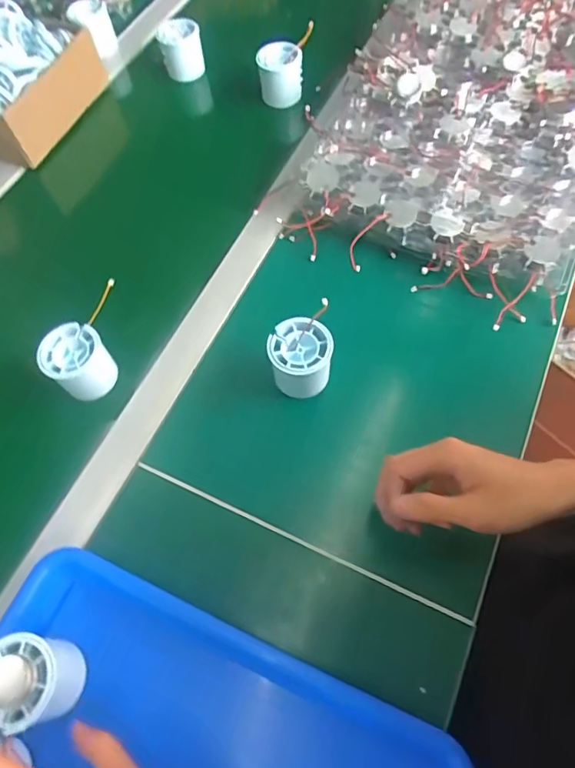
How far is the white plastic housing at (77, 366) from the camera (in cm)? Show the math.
Endpoints: (54, 328), (97, 399)
True span ≈ 7.7 cm
Apparent span = √((97 − 54)² + (399 − 328)²) = 83 px
Focal length ≈ 510 px
Distance from the camera = focal length × true span / apparent span = 510 × 7.7 / 83 = 47.3 cm
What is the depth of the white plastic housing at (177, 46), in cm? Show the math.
Endpoints: (180, 17), (180, 83)
True span ≈ 8.8 cm
Apparent span = 83 − 17 = 66 px
Distance from the camera = focal length × true span / apparent span = 510 × 8.8 / 66 = 68.0 cm
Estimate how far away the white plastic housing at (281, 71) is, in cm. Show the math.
Endpoints: (278, 41), (278, 109)
True span ≈ 8.8 cm
Apparent span = 109 − 41 = 68 px
Distance from the camera = focal length × true span / apparent span = 510 × 8.8 / 68 = 66.0 cm
